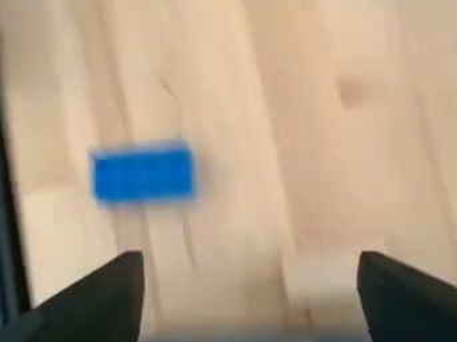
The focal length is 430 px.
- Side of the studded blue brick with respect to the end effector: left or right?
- Left.
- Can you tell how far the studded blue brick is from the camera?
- ~27.7 centimeters.
